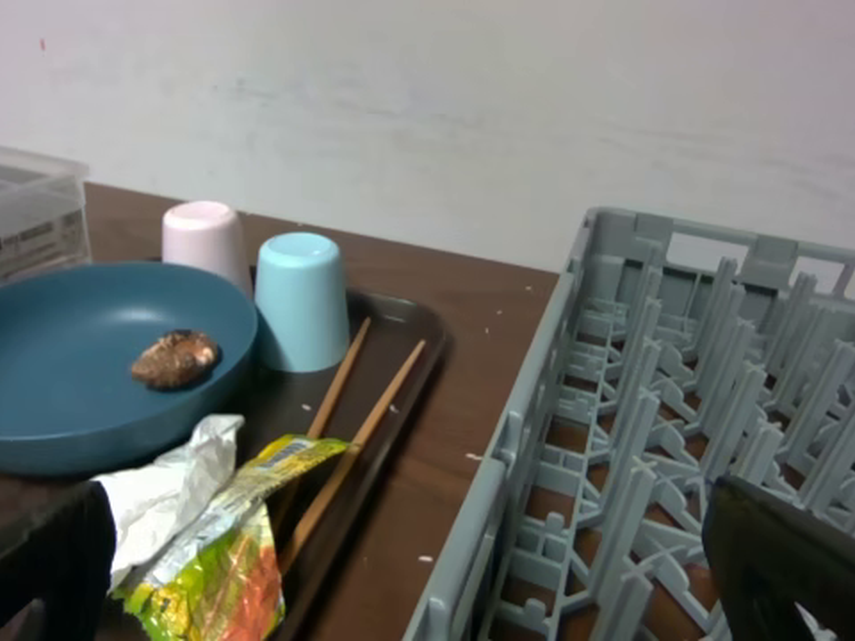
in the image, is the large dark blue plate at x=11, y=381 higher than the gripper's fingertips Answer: yes
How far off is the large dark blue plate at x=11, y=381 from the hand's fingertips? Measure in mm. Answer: 384 mm
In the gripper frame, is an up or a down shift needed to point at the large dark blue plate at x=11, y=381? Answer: down
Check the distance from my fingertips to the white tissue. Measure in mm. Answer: 212 mm
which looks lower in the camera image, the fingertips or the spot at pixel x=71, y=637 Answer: the spot at pixel x=71, y=637
